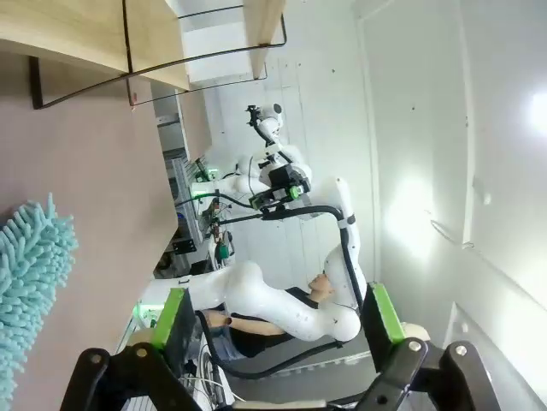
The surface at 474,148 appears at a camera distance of 72 in.
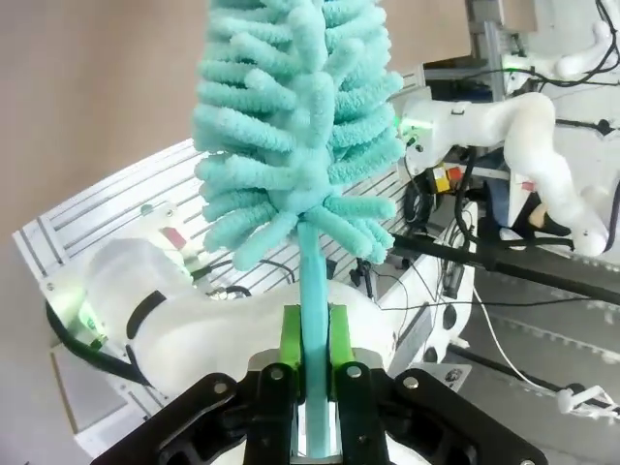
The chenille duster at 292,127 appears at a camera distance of 4 in.
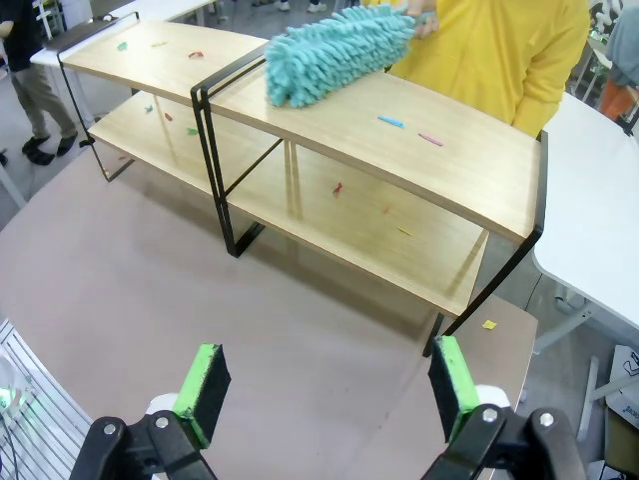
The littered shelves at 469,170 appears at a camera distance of 14 in.
